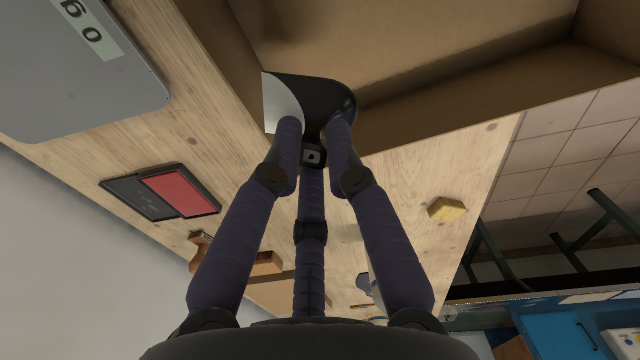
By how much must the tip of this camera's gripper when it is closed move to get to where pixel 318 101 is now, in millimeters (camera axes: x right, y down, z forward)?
(3, -31, 12)

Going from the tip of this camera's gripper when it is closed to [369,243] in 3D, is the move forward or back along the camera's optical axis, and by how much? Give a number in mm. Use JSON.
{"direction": "back", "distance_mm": 55}

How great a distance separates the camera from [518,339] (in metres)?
1.425

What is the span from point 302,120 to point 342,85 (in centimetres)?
3.2

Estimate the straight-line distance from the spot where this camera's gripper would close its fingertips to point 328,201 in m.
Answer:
0.283

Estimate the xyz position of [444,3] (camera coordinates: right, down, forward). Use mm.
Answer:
(108, -153, 203)

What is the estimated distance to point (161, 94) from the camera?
0.242m

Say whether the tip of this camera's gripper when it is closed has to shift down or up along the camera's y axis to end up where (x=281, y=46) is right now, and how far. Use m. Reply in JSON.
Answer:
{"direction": "up", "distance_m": 0.112}

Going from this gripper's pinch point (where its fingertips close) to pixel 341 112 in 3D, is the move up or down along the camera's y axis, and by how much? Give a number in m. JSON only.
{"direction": "up", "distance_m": 0.025}

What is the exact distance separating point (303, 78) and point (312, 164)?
5.4 cm

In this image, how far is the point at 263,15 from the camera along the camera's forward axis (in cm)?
20.7

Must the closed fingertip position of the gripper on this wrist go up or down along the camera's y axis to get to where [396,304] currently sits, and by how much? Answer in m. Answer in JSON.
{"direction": "down", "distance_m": 0.048}

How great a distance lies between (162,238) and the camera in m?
0.486

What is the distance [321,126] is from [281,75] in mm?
39

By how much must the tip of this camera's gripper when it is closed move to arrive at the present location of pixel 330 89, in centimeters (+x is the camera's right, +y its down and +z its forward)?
(1.0, -3.8, 1.2)

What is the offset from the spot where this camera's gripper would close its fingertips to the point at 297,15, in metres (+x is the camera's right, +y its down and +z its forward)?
(-0.016, -0.129, 0.079)

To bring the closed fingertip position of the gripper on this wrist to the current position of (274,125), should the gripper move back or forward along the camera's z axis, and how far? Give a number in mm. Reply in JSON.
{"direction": "forward", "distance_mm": 36}

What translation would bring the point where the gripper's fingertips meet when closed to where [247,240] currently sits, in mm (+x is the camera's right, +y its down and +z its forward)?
(-17, 34, -61)

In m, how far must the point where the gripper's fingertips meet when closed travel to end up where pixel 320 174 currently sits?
0.014

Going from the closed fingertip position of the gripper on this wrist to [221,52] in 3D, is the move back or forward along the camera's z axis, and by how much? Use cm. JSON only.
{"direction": "forward", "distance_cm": 4.0}
